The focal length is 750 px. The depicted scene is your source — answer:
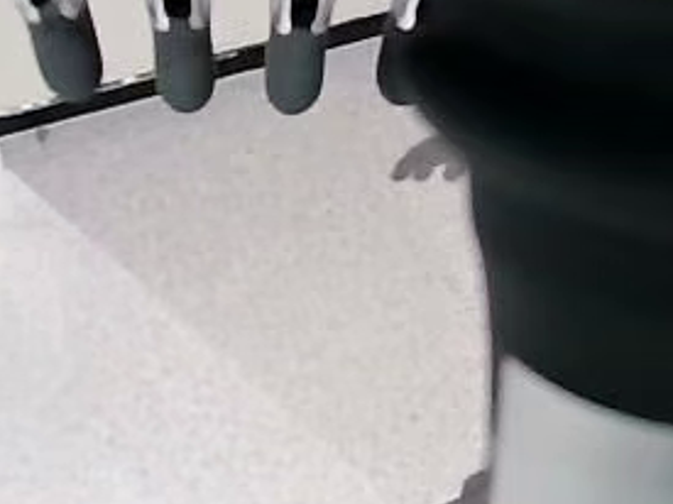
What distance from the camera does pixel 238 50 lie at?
54.8cm

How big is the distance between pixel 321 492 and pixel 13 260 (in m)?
0.267

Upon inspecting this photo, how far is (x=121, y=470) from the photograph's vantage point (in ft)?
1.472

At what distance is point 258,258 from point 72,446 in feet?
0.584

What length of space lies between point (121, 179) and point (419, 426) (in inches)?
10.71

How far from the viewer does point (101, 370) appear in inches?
18.75

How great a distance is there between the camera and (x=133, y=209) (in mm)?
527

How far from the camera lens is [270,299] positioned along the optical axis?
0.504 m

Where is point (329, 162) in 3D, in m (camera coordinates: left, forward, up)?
(0.007, 0.551, 0.062)

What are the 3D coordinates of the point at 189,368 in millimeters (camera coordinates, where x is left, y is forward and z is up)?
(97, 481, -76)

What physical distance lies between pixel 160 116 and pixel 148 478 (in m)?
0.267

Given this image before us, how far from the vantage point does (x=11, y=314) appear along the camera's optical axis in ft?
1.602

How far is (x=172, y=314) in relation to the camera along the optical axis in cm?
49.6

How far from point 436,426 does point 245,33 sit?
0.966 ft

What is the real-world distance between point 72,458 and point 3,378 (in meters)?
0.074

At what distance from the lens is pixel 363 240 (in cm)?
52.7

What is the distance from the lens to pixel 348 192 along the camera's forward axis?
0.541 meters

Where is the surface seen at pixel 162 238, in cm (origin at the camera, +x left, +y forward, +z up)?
(12.2, 51.9, 1.0)
